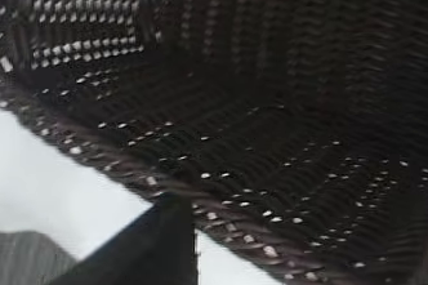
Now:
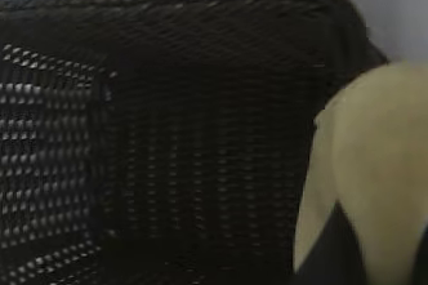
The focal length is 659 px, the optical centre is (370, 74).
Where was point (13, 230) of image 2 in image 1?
[55, 4]
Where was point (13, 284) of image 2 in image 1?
[45, 64]
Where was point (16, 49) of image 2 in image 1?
out of view
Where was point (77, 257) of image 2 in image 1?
[118, 52]
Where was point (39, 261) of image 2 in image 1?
[76, 46]
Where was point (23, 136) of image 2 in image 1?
out of view
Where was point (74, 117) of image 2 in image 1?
out of view
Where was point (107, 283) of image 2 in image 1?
[150, 88]
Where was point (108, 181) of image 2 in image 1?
out of view
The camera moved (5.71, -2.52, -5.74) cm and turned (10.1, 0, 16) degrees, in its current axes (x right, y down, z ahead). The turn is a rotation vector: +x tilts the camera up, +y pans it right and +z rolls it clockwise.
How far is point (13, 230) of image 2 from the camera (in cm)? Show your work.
Same point in image 1: (55, 4)
Lens distortion: too large to triangulate
Depth ≈ 42.5 cm
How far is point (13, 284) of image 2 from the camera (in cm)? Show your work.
Same point in image 1: (45, 64)
Lens distortion: too large to triangulate
Depth ≈ 41.0 cm
